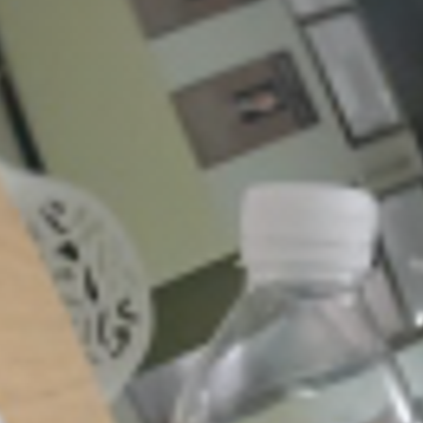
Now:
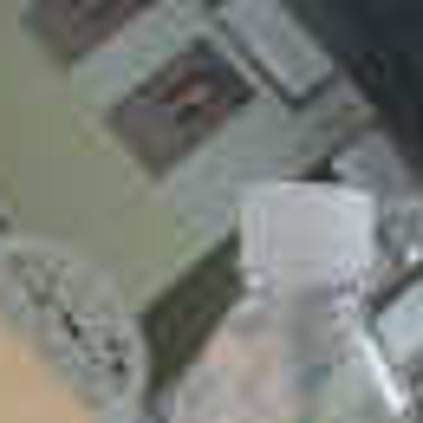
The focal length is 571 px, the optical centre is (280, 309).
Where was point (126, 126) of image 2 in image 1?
[189, 111]
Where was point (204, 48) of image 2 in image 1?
[285, 61]
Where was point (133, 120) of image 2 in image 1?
[197, 107]
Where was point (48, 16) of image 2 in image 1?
out of view
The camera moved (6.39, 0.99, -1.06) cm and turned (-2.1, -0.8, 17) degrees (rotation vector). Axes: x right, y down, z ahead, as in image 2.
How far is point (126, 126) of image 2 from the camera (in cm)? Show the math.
Same point in image 1: (189, 111)
Lens distortion: too large to triangulate
Depth ≈ 357.6 cm
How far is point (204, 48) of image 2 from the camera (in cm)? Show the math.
Same point in image 1: (285, 61)
Lens distortion: too large to triangulate
Depth ≈ 358.4 cm
